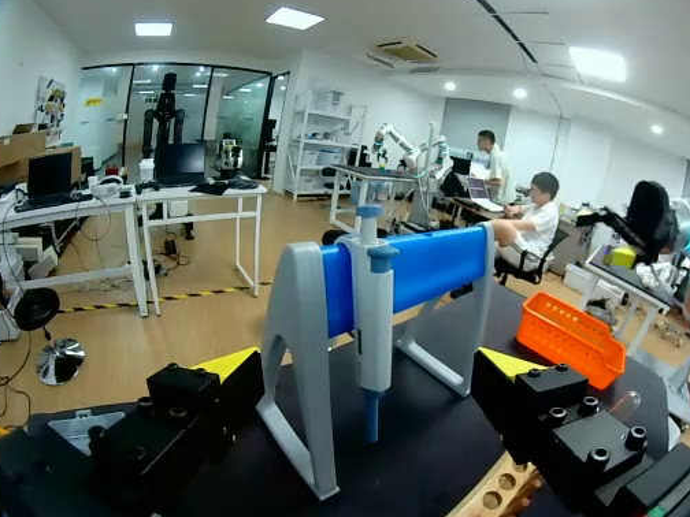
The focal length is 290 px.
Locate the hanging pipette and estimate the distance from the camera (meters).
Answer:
[373,316], 0.204 meters

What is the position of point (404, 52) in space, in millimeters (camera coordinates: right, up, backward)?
(827, 3034, -3435)

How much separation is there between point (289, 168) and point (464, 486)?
15.917 feet

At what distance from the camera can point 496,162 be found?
8.796 feet

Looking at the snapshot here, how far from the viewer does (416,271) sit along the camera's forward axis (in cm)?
27.3

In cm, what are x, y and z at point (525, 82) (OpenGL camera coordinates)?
(251.6, 249.4, -297.5)

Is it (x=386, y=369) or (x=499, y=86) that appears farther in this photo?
(x=499, y=86)

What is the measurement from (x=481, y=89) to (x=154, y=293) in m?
5.472

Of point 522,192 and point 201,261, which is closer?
point 201,261

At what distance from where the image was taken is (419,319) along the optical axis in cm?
48.2

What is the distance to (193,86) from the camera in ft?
13.457

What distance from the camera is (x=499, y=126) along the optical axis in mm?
4803

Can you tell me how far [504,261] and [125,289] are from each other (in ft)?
9.388

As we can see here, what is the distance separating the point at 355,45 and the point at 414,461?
4747mm

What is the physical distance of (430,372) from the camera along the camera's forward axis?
1.528ft

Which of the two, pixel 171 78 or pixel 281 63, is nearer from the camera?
pixel 171 78

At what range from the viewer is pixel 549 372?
2.64 inches

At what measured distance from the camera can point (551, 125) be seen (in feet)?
12.887
